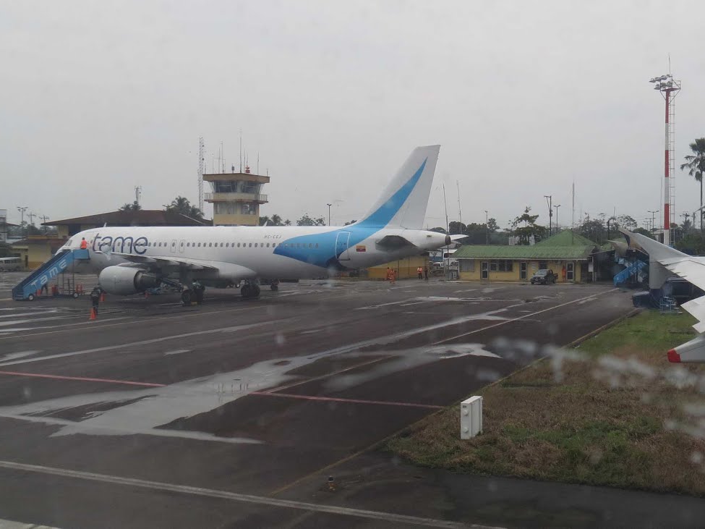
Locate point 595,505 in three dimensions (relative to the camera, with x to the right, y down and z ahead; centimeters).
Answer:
(263, 261, 718)

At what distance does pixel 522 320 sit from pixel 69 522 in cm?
2048

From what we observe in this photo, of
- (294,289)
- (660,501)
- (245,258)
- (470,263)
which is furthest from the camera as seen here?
(470,263)

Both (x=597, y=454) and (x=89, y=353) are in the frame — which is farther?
(x=89, y=353)

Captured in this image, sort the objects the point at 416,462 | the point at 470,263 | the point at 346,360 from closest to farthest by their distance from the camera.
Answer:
the point at 416,462
the point at 346,360
the point at 470,263

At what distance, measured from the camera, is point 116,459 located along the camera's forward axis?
29.7 feet

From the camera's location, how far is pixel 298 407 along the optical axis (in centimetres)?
1198

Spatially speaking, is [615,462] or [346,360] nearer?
[615,462]

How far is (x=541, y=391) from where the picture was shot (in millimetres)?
12600

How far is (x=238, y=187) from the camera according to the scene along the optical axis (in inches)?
2594

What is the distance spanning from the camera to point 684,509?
6994 mm

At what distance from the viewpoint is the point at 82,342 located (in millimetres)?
20410

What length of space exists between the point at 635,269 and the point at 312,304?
50.4 feet

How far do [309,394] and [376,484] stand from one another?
510 centimetres

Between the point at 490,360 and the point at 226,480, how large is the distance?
9.72m

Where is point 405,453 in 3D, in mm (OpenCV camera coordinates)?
(723, 2585, 9086)

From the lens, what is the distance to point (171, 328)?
23644 mm

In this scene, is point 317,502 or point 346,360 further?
point 346,360

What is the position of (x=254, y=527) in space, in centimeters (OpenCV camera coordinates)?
(-100, 267, 674)

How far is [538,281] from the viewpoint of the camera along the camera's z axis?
52367 millimetres

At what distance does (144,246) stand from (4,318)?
33.8ft

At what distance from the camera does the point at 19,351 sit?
1872 centimetres

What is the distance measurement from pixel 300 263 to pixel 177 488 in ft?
82.1
